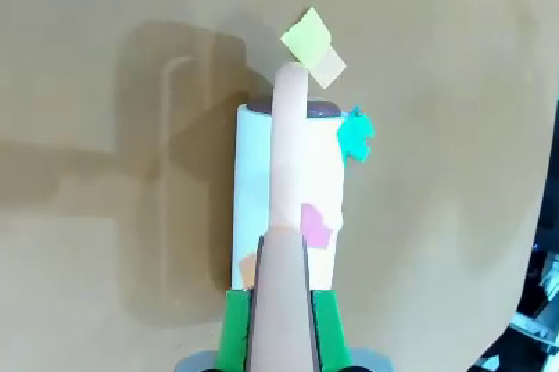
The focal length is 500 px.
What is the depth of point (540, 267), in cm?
224.3
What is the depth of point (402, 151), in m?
0.32
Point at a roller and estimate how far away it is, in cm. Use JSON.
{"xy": [290, 179], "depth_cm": 17.6}
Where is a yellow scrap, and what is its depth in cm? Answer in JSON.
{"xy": [314, 47], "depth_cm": 23.9}
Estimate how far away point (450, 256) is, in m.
0.42
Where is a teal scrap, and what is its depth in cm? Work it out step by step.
Pixel: (355, 131)
Edges: (353, 158), (358, 107)
Apparent size = √((358 - 353)² + (158 - 107)²) = 51 px
Real size ≈ 2.8 cm
Depth = focal length · real size / apparent size = 500 · 2.8 / 51 = 27.5 cm
